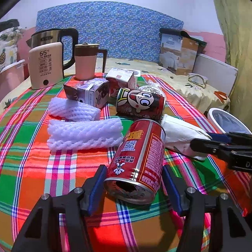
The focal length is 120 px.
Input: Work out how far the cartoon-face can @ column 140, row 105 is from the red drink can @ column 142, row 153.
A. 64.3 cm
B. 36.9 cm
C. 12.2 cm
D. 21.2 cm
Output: C. 12.2 cm
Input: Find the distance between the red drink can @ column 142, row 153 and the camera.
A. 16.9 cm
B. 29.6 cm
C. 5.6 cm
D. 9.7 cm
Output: D. 9.7 cm
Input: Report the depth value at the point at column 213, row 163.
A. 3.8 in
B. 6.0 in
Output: B. 6.0 in
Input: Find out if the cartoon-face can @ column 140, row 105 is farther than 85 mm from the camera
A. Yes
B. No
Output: A. Yes
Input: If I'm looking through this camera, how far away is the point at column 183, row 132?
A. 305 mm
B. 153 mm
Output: B. 153 mm
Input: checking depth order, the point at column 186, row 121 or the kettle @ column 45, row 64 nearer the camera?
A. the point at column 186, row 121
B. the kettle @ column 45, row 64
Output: A. the point at column 186, row 121
